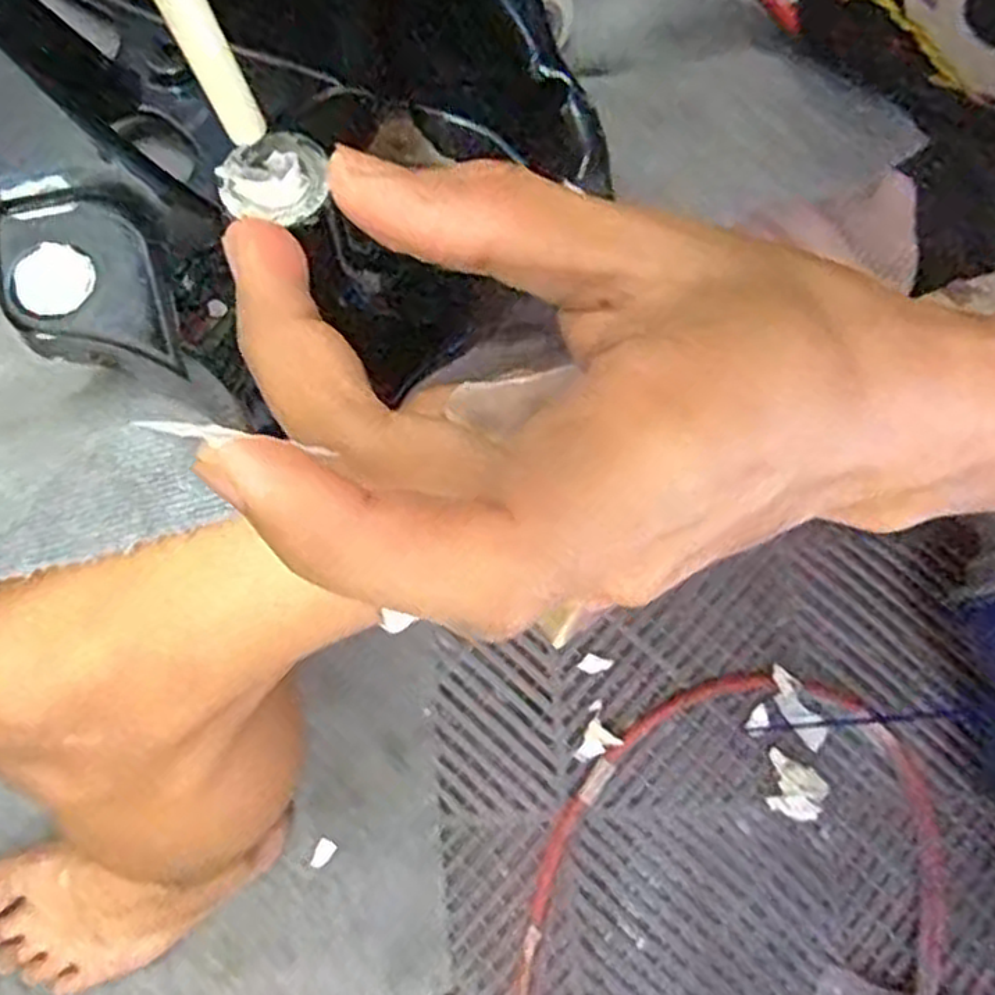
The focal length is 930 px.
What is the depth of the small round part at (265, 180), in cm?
17.4
